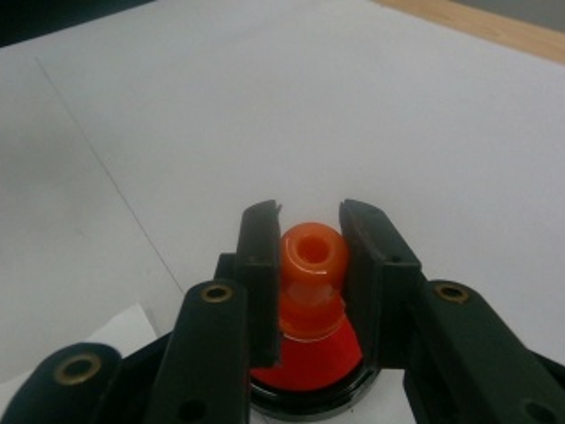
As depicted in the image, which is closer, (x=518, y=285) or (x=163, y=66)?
(x=518, y=285)

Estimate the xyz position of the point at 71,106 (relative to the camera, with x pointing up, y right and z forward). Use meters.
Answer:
(0.079, -0.159, 0.285)

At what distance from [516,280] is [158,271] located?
158 mm

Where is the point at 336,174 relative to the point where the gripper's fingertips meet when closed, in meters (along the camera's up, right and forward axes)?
(0.028, 0.023, 0.102)

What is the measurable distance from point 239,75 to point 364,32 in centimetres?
12.1

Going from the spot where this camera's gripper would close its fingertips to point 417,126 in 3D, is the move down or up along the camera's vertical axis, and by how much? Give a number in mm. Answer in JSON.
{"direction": "up", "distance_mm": 59}

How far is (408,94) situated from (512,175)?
9.3cm

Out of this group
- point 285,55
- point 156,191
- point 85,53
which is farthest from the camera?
point 85,53

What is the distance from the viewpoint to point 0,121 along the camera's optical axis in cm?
27.7

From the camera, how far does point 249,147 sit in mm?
237

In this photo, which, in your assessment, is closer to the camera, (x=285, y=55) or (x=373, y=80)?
(x=373, y=80)

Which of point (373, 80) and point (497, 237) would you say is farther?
point (373, 80)

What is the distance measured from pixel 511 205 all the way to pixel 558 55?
21.8cm

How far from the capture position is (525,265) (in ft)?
0.547

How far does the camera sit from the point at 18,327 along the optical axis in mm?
164

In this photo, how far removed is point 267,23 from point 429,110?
192 millimetres

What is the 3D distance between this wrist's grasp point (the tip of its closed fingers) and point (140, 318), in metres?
0.091

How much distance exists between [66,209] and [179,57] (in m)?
0.178

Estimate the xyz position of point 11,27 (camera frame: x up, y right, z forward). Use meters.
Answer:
(0.196, -0.288, 0.400)

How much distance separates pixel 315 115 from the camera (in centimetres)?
25.5

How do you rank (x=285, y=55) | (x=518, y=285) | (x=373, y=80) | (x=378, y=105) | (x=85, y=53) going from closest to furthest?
(x=518, y=285) < (x=378, y=105) < (x=373, y=80) < (x=285, y=55) < (x=85, y=53)

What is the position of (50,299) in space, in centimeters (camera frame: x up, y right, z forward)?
(-4.0, -10.6, 17.3)

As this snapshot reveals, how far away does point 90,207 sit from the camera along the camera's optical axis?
211mm

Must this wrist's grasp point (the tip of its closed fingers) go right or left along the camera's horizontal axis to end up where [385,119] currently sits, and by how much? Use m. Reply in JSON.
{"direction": "right", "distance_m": 0.059}

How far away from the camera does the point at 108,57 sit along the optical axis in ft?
1.103

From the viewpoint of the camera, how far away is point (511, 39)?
34.3 cm

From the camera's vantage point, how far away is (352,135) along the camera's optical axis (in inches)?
9.33
